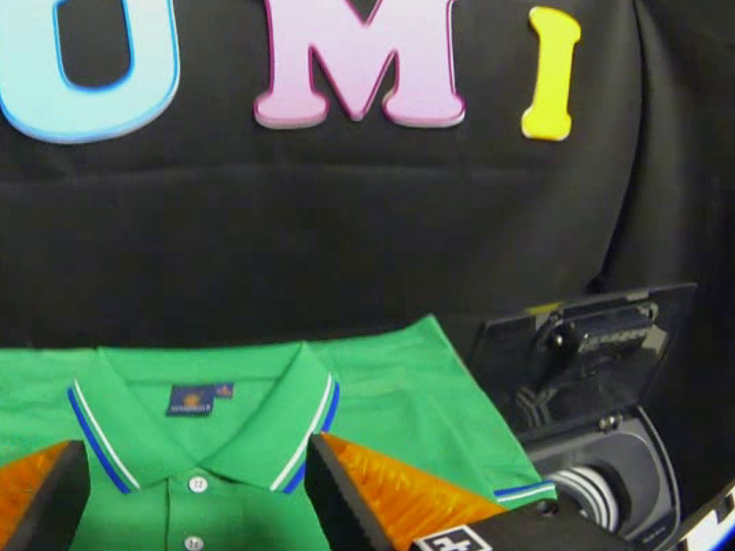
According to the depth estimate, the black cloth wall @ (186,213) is 67 centimeters from the camera.
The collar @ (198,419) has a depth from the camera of 23 centimeters.
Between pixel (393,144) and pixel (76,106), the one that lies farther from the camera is pixel (393,144).
